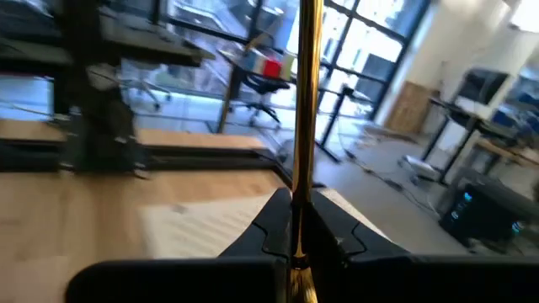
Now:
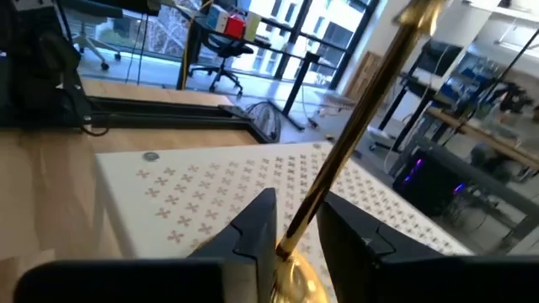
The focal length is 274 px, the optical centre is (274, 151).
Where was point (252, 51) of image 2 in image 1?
[288, 87]
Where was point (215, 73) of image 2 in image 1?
[254, 109]
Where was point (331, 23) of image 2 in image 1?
[370, 55]
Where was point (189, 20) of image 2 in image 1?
[231, 63]
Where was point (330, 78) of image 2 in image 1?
[370, 109]
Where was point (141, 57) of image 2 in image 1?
[188, 97]
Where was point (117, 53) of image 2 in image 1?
[168, 94]
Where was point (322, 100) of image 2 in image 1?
[359, 131]
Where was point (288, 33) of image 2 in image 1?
[324, 68]
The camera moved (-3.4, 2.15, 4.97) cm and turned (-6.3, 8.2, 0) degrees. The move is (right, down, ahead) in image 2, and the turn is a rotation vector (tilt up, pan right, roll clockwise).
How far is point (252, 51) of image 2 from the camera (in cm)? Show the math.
In image 1: (288, 87)
Lens distortion: small
Corrected for the turn = (288, 87) rotated by (6.3, -8.2, 0) degrees = (248, 54)
Shift in x = 248 - 252 = -4 px, too small to triangulate
Depth by eye ≈ 316.3 cm
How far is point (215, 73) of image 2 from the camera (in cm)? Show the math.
In image 1: (254, 109)
Lens distortion: small
Corrected for the turn = (254, 109) rotated by (6.3, -8.2, 0) degrees = (213, 76)
Shift in y = 76 - 73 = 3 px, too small to triangulate
Depth by eye ≈ 355.3 cm
